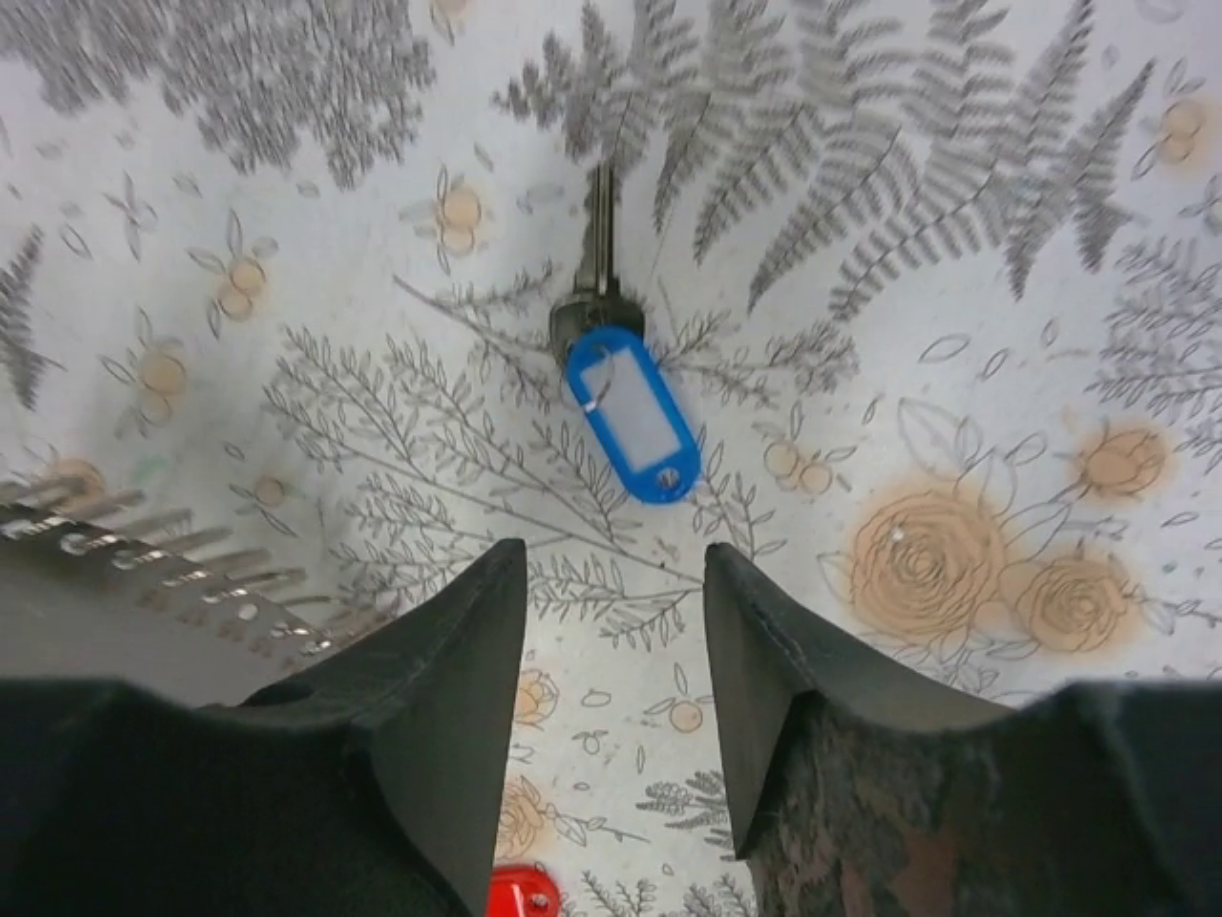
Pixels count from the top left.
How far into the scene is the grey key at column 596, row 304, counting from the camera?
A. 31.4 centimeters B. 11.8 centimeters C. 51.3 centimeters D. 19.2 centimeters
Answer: D. 19.2 centimeters
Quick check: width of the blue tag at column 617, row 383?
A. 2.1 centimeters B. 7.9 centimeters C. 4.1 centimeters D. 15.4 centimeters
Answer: A. 2.1 centimeters
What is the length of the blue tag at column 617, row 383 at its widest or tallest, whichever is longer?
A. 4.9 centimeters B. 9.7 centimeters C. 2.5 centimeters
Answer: A. 4.9 centimeters
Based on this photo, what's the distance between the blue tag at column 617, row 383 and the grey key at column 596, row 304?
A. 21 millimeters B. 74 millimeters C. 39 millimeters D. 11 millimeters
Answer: A. 21 millimeters
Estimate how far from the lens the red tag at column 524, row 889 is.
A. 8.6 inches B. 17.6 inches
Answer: A. 8.6 inches
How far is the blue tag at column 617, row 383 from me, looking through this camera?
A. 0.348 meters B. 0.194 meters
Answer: B. 0.194 meters
